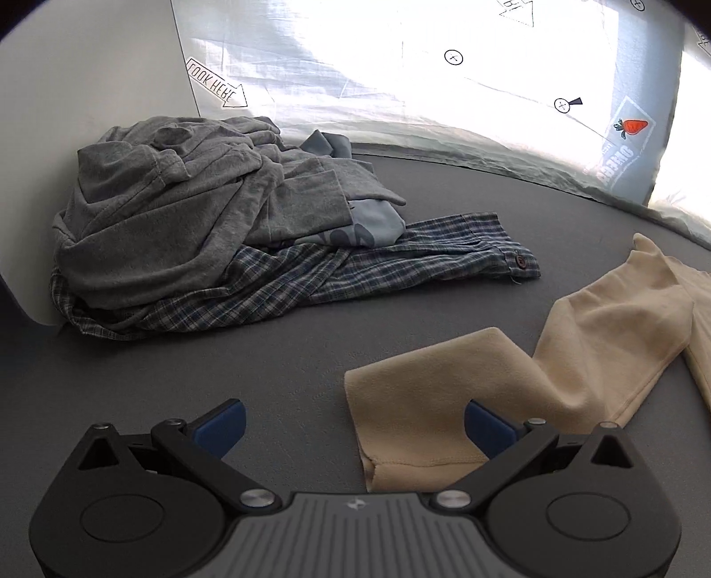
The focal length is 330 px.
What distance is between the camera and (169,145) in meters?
0.238

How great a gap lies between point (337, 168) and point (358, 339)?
0.744 feet

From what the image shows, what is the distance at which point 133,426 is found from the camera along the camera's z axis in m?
0.177

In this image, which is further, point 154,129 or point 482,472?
point 154,129

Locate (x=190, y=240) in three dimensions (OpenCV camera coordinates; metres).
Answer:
(-0.132, -0.067, 0.238)

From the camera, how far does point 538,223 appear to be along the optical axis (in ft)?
1.176

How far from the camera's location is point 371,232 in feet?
0.943

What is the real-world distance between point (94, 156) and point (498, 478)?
0.328 m

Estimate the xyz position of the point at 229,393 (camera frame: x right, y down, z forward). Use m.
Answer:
(-0.080, 0.044, 0.199)

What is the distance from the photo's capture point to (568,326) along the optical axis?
0.682ft

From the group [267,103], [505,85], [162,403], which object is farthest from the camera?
[267,103]

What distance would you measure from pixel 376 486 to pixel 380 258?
7.45 inches

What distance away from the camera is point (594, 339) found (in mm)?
217

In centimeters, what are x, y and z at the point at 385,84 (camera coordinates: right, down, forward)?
(5.1, -39.8, 44.4)

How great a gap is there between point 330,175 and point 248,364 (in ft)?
0.728

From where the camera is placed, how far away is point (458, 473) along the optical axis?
0.514 ft

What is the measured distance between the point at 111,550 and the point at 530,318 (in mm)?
282

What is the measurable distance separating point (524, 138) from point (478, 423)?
53.8 cm

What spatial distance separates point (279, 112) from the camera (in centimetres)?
49.6

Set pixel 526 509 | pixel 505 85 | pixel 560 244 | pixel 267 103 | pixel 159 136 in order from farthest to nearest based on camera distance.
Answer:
1. pixel 267 103
2. pixel 505 85
3. pixel 560 244
4. pixel 159 136
5. pixel 526 509

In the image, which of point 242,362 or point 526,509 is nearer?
point 526,509

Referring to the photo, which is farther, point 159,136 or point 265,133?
point 265,133

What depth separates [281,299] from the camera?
246 millimetres
